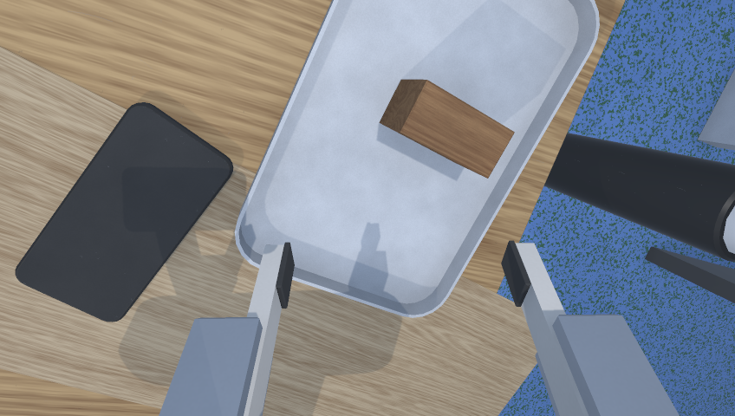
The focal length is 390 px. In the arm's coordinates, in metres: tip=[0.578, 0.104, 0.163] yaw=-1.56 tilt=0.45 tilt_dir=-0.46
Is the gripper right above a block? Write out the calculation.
Block: pixel (446, 126)
Where the gripper would land: (331, 156)
Error right in the image ≈ 0.062 m
Error up in the image ≈ 0.025 m
Image right, in the arm's axes = (cos(yaw), sin(yaw)) = (cos(-1.56), sin(-1.56)) = (0.011, -1.000)
Image up, in the arm's axes = (-sin(yaw), cos(yaw)) = (1.000, 0.011)
Move = error right × image right + error up × image up = 0.062 × (0.011, -1.000) + 0.025 × (1.000, 0.011) = (0.026, -0.062) m
Goal = tip + move = (0.578, 0.104) + (0.026, -0.062) = (0.604, 0.042) m
Distance to move = √(0.026² + (-0.062)²) = 0.067 m
Lined up (within 0.02 m)? 0.067 ≥ 0.02, so no
